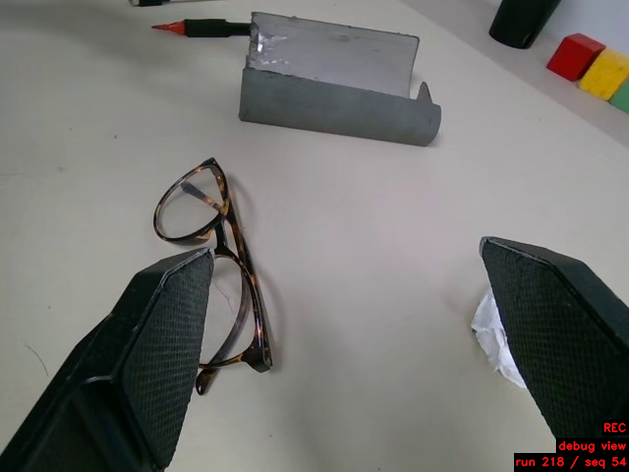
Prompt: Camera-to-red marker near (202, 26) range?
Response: Looking through the camera, the red marker near (202, 26) is about 0.368 m away.

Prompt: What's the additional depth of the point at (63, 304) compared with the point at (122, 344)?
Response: The point at (63, 304) is farther from the camera than the point at (122, 344) by 0.119 m.

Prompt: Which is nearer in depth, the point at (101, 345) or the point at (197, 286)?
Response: The point at (101, 345) and the point at (197, 286) differ in depth, and the closer of them is the point at (101, 345).

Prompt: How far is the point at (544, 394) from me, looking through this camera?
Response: In this image, the depth of the point at (544, 394) is roughly 0.075 m.

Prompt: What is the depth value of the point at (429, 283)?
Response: The point at (429, 283) is at a depth of 0.227 m.

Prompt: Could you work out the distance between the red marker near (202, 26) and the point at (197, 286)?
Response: Taking depth into account, the red marker near (202, 26) and the point at (197, 286) are 0.359 m apart.

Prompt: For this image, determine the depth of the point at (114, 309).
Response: From the lens, the point at (114, 309) is about 0.067 m away.

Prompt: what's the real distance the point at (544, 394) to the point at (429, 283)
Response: As the crow flies, the point at (544, 394) to the point at (429, 283) is 0.154 m.

